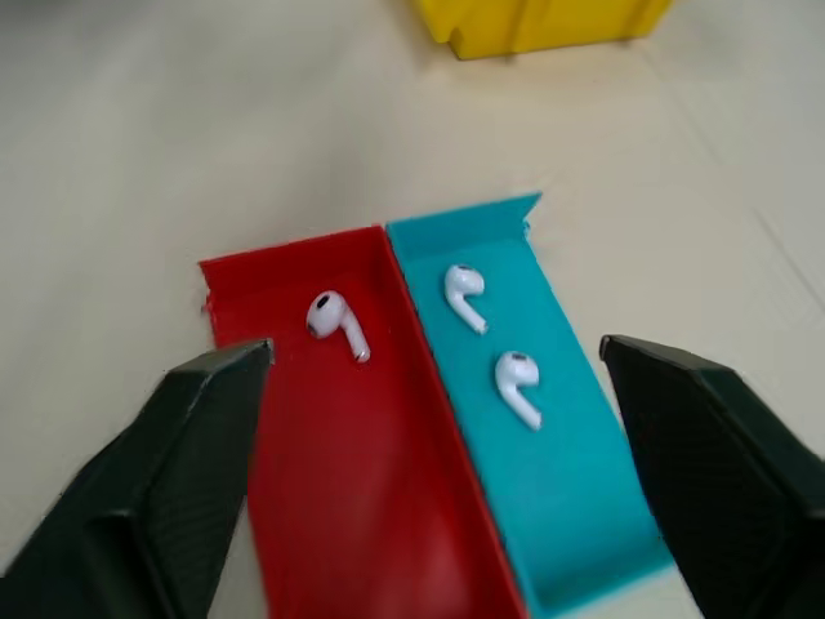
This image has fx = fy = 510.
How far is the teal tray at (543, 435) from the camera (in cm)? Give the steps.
Real span ~ 16.1 cm
Edges: (461, 209), (602, 594)
Span in pixels = sqrt((602 - 461)**2 + (594 - 209)**2) = 410 px
Depth = focal length * real span / span in pixels = 510 * 16.1 / 410 = 20.0 cm
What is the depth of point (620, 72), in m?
0.342
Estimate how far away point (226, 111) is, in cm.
27.6
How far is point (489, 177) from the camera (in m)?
0.283
